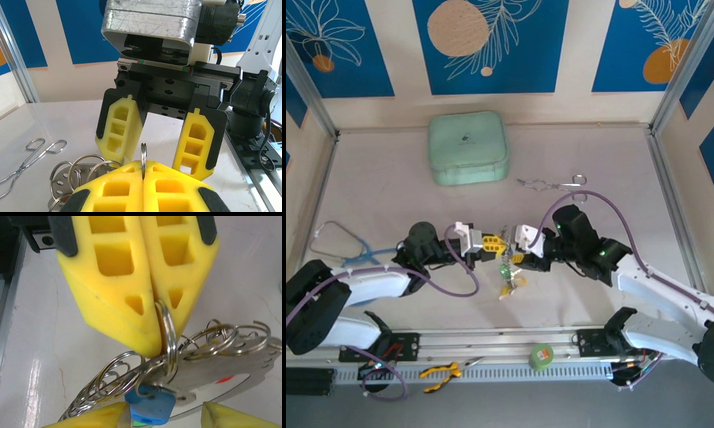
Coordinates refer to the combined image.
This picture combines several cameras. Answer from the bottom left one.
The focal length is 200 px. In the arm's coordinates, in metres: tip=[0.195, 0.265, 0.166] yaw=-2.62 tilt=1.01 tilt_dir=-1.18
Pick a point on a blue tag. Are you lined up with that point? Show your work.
Blue tag: at (149, 405)
Where the gripper would land, going straight down: (165, 412)
Offset right in the picture ≈ -0.009 m
Offset up in the picture ≈ 0.003 m
Picture right, in the arm's axes = (cos(yaw), sin(yaw)) = (cos(-2.62), sin(-2.62)) = (-0.867, -0.498)
Picture up, in the arm's axes = (-sin(yaw), cos(yaw)) = (0.498, -0.867)
Move = offset right × picture right + offset up × picture up = -0.009 × (-0.867, -0.498) + 0.003 × (0.498, -0.867) = (0.009, 0.002) m
Goal = tip + move = (0.195, 0.265) + (0.009, 0.002) = (0.204, 0.267) m
Distance to move = √(0.009² + 0.002²) = 0.009 m
Lined up (within 0.02 m)? 0.009 < 0.02, so yes
